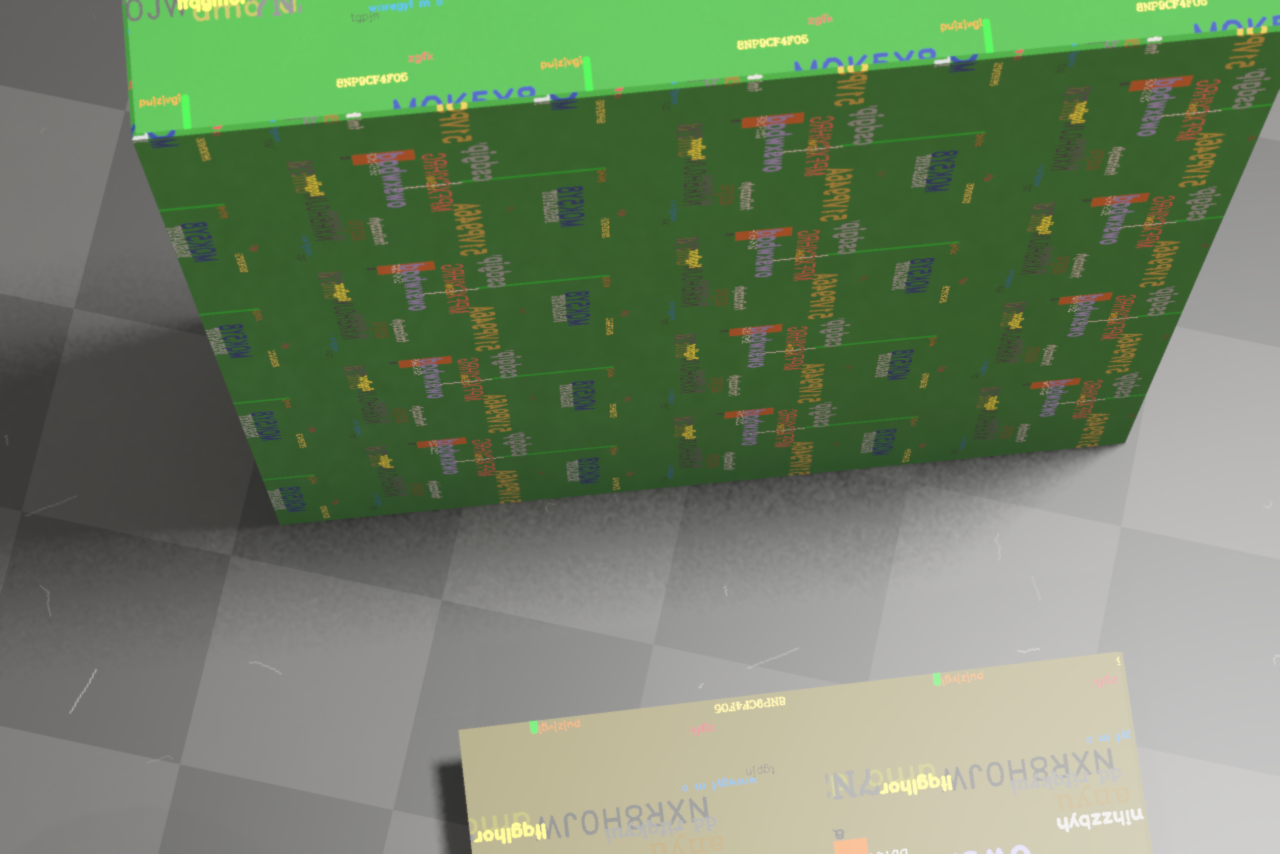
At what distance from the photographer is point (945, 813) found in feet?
3.027

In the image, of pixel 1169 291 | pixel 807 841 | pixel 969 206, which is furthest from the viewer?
pixel 807 841

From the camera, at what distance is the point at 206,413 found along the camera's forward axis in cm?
97.4

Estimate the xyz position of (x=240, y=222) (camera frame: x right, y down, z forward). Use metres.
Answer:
(-0.070, -0.036, 0.744)

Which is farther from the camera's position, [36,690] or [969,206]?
[36,690]

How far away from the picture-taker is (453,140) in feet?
2.334

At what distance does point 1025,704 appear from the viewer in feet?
3.046

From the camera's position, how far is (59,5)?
99.8 cm

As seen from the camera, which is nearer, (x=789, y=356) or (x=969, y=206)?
(x=969, y=206)

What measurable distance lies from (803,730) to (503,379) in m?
0.118

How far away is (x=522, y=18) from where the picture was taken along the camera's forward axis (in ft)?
2.293

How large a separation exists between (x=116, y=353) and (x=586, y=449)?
4.80 inches

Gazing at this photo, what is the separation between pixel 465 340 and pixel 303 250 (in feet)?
0.245

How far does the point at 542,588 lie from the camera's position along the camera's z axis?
963 millimetres

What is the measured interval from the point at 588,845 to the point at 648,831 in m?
0.013

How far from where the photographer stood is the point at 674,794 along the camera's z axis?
3.032 ft

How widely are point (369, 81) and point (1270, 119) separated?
0.350 meters

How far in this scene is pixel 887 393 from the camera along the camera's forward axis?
905 millimetres

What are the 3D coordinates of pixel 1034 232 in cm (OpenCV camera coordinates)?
(7.4, -3.6, 79.8)

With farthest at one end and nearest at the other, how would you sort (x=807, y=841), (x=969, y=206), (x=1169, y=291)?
1. (x=807, y=841)
2. (x=1169, y=291)
3. (x=969, y=206)

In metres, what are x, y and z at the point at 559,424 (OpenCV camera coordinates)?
(-0.017, -0.001, 0.903)

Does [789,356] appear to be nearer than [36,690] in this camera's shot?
Yes
